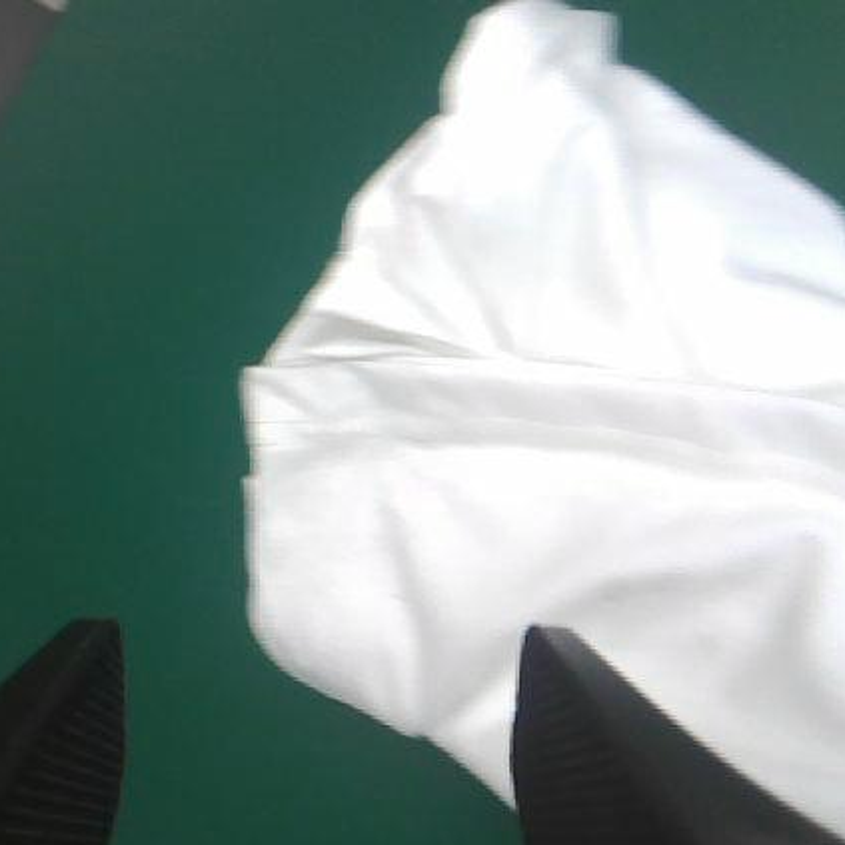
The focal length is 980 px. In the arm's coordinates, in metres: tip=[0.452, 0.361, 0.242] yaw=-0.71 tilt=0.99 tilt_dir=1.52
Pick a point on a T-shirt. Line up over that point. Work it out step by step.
T-shirt: at (630, 442)
Where the gripper would land: (747, 752)
Error right in the picture: about -0.018 m
Error up in the picture: about 0.076 m
Picture right, in the arm's axes = (cos(yaw), sin(yaw)) = (cos(-0.71), sin(-0.71)) = (0.758, -0.652)
Picture up, in the arm's axes = (-sin(yaw), cos(yaw)) = (0.652, 0.758)
Move = error right * picture right + error up * picture up = -0.018 * (0.758, -0.652) + 0.076 * (0.652, 0.758) = (0.036, 0.069) m
Target = tip + move = (0.452, 0.361) + (0.036, 0.069) = (0.488, 0.430) m
Distance to move = sqrt(0.036^2 + 0.069^2) = 0.078 m
Lined up before moving (within 0.02 m)? 0.078 >= 0.02, so no
